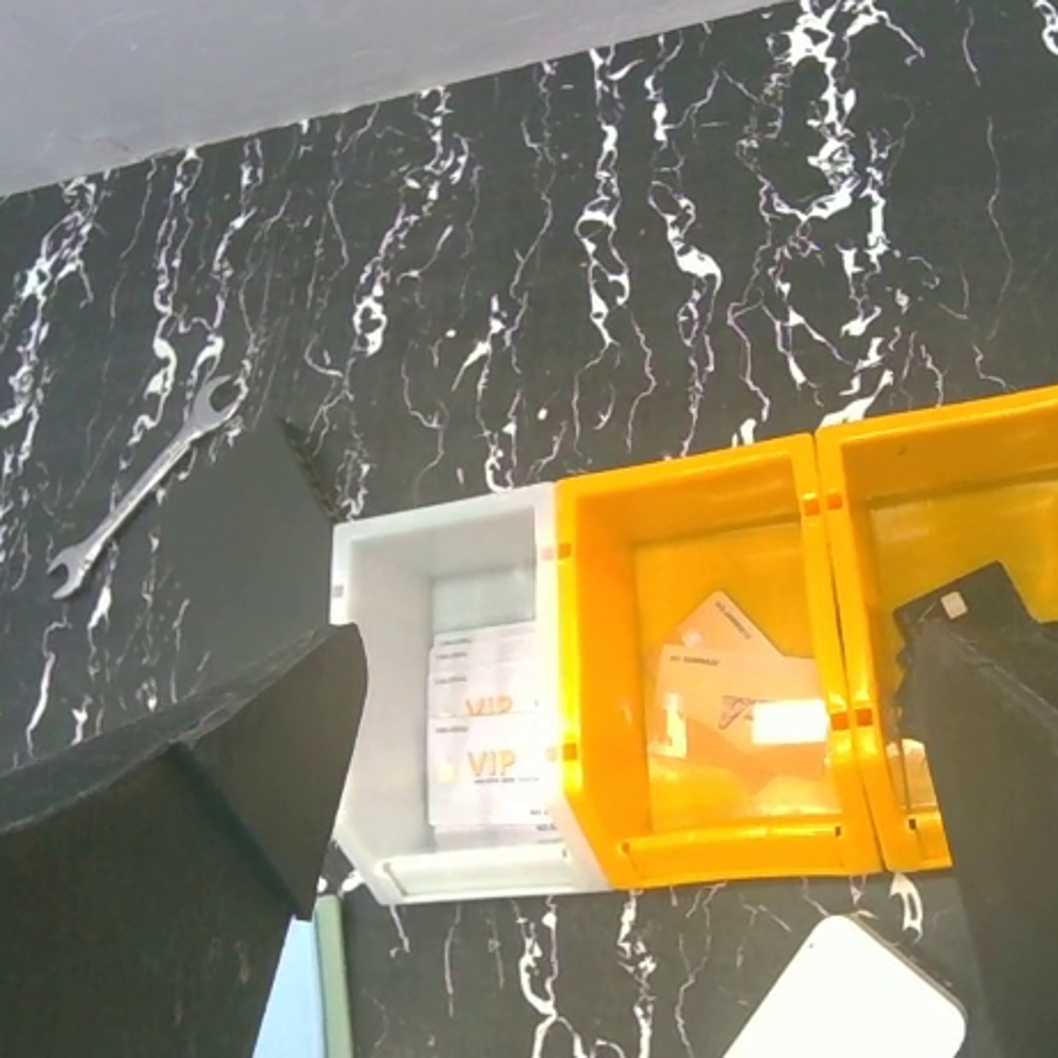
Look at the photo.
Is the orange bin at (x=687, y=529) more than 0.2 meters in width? no
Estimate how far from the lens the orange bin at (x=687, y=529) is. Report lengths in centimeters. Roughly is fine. About 49 centimeters from the camera.
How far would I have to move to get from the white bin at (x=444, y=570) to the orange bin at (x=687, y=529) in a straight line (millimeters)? About 140 millimeters.
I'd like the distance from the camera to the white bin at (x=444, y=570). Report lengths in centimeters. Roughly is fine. Around 54 centimeters.
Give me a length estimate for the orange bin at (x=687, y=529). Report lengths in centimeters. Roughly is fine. About 18 centimeters.
